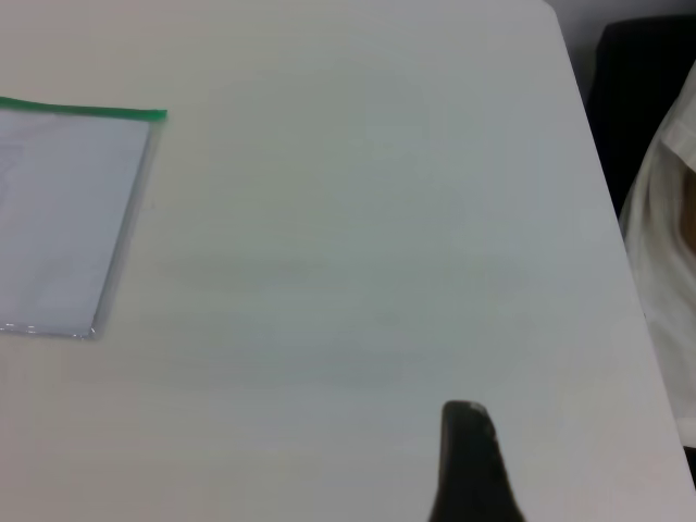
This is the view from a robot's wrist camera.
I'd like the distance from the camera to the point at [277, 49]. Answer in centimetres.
66.4 cm

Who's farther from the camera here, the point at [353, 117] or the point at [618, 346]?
the point at [353, 117]

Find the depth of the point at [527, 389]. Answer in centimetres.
49.3 cm

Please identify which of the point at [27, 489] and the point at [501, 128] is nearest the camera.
the point at [27, 489]

